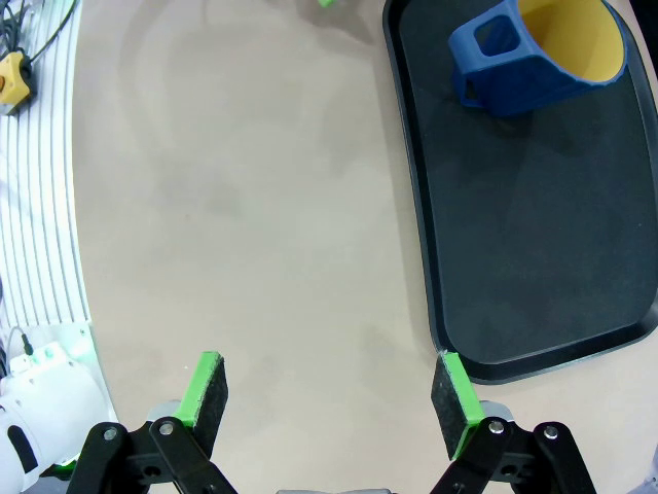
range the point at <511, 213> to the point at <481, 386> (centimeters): 14.6
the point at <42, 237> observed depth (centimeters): 43.7
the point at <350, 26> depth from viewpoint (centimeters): 26.4
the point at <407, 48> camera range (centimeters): 26.0
